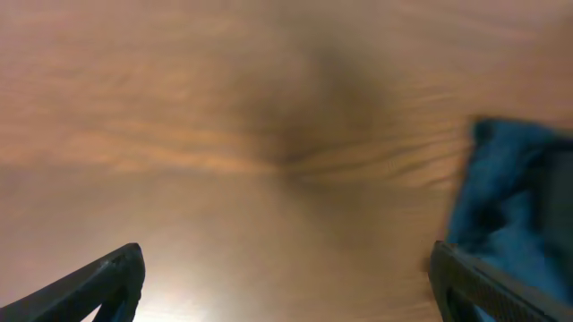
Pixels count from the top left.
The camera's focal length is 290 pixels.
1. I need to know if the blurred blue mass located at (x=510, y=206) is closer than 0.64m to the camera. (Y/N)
Y.
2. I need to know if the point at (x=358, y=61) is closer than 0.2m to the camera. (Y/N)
N.
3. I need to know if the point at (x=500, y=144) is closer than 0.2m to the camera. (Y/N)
N.
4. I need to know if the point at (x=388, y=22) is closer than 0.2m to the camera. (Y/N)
N.
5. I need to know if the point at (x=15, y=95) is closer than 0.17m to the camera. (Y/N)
N.
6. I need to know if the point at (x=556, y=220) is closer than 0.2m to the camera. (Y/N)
N.
